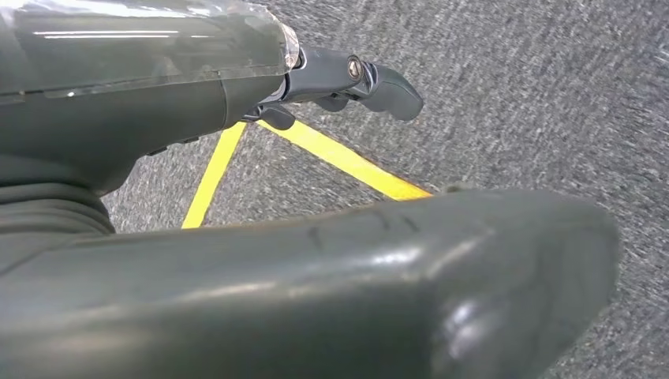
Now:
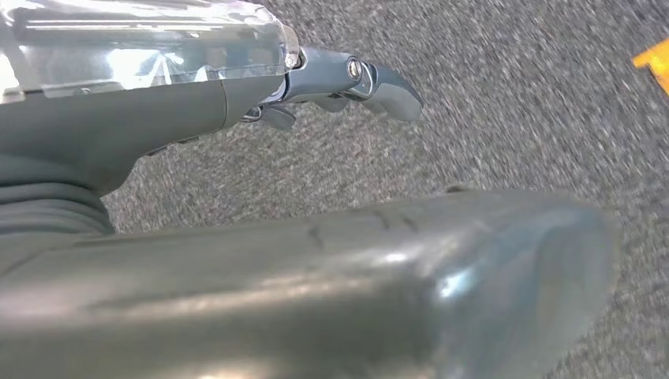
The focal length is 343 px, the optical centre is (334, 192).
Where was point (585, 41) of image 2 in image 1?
out of view
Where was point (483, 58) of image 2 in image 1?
out of view
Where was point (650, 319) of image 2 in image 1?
out of view
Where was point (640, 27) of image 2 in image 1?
out of view
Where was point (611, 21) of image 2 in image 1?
out of view
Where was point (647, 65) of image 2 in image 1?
out of view
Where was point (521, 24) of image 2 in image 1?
out of view
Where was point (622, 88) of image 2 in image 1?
out of view
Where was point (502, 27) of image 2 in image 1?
out of view
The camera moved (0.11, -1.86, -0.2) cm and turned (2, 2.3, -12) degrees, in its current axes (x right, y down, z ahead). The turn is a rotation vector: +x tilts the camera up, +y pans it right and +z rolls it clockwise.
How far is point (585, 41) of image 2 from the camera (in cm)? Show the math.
Same point in image 1: out of view, so can't triangulate
Estimated depth ≈ 20.5 cm
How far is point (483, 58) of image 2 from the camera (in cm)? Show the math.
Same point in image 1: out of view, so can't triangulate
Estimated depth ≈ 22.5 cm
